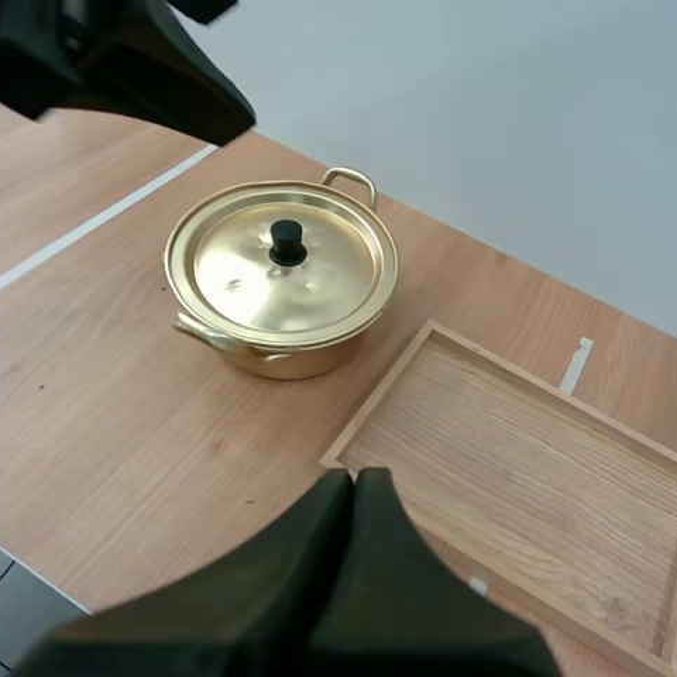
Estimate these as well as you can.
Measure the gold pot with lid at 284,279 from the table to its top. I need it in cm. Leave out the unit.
10.2

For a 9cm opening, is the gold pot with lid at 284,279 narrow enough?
no

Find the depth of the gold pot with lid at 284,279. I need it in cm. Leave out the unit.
39.7

